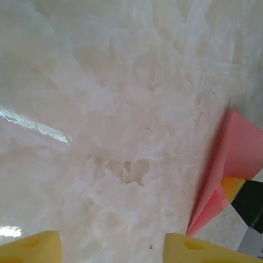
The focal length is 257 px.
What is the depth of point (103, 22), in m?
0.163
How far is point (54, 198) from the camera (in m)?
0.184
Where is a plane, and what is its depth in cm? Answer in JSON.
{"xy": [242, 152], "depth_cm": 35.5}
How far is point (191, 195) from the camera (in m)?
0.348
